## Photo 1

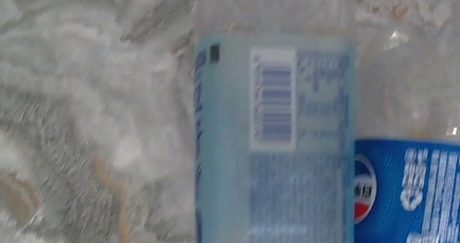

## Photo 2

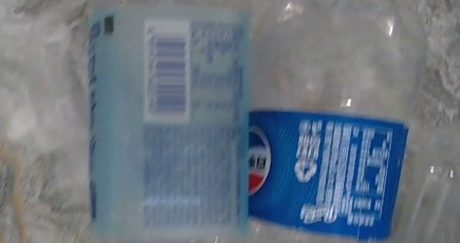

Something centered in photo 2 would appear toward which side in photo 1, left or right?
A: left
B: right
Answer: B
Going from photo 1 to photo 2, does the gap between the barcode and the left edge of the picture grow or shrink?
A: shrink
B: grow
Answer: A
